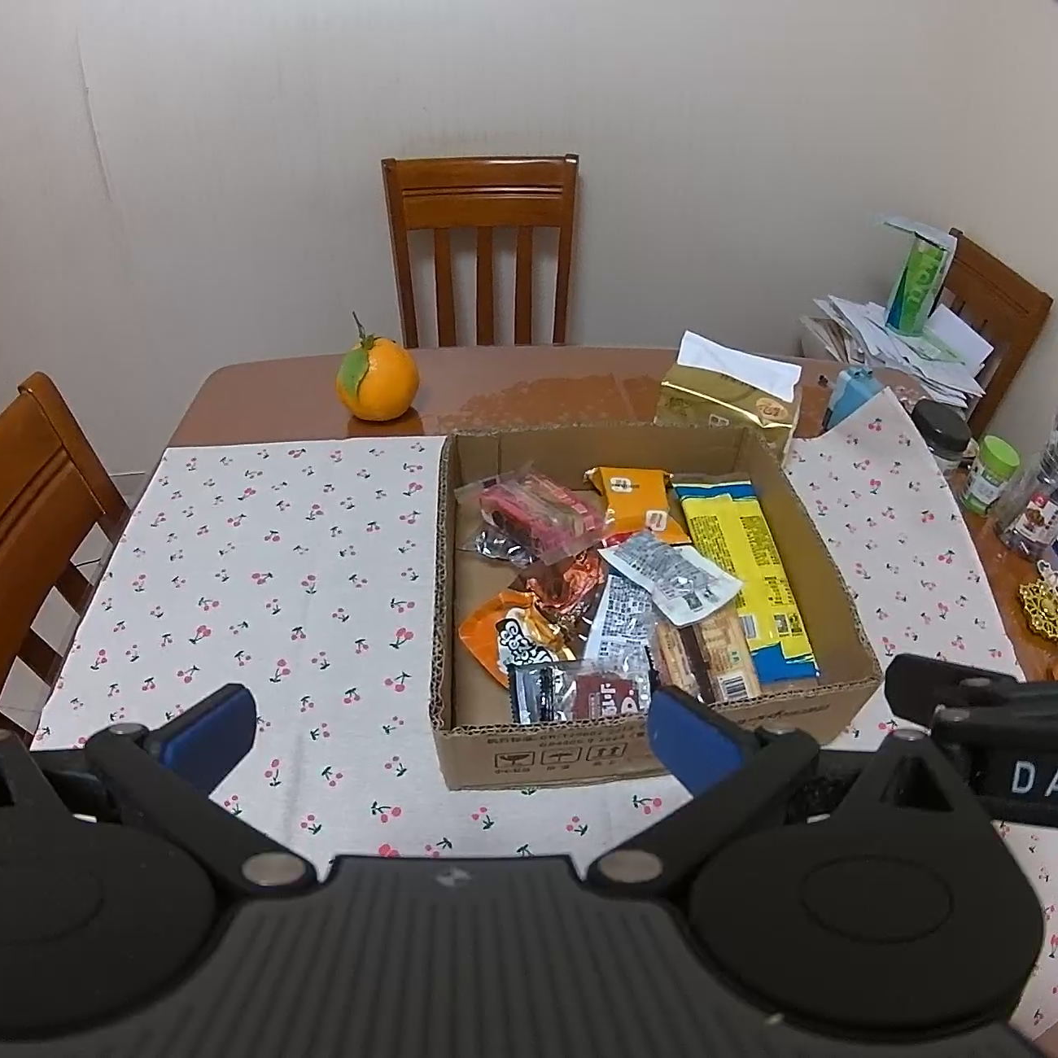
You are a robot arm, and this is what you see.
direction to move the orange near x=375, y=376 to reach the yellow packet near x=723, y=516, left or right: right
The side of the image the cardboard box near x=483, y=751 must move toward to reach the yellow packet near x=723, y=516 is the right.
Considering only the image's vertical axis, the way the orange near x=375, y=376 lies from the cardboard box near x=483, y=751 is up.
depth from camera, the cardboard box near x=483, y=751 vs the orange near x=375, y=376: closer
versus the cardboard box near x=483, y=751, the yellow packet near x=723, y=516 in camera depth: farther
